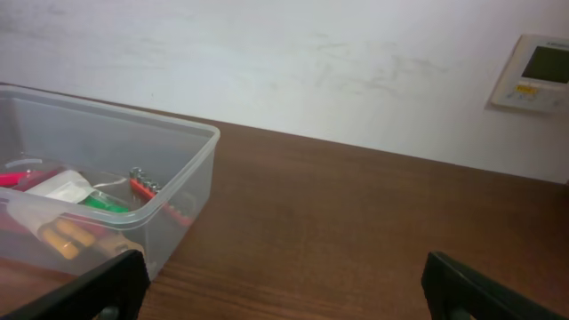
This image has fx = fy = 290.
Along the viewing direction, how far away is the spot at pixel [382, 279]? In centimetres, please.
32.0
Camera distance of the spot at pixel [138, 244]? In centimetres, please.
23.1
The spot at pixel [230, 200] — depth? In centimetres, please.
40.3
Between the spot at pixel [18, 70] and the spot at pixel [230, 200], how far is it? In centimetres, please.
63.7
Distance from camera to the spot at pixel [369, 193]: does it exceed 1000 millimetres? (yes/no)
no
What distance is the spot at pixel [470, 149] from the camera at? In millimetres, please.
603
